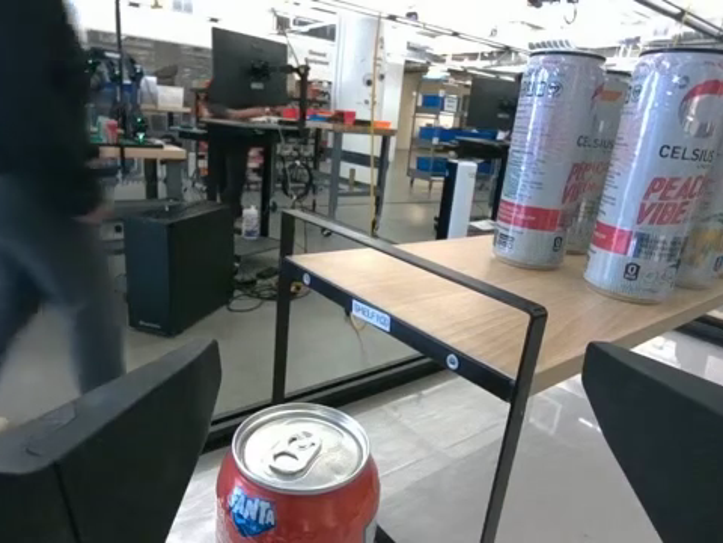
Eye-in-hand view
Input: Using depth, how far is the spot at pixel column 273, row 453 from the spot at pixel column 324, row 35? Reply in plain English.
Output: The actual distance between the spot at pixel column 273, row 453 and the spot at pixel column 324, row 35 is close to 5.39 meters.
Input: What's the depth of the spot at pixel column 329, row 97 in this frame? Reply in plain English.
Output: The distance from the camera to the spot at pixel column 329, row 97 comes out to 5.16 meters.
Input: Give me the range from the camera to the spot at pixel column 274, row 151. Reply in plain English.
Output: The spot at pixel column 274, row 151 is at a depth of 3.41 meters.
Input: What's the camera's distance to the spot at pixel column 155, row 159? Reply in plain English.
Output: The distance from the camera to the spot at pixel column 155, row 159 comes out to 2.54 meters.
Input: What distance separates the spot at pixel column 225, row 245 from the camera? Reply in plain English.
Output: The depth at the spot at pixel column 225, row 245 is 2.73 meters.
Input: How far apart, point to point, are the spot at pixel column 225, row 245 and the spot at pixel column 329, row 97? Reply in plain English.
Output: The segment joining the spot at pixel column 225, row 245 and the spot at pixel column 329, row 97 has a length of 2.98 meters.
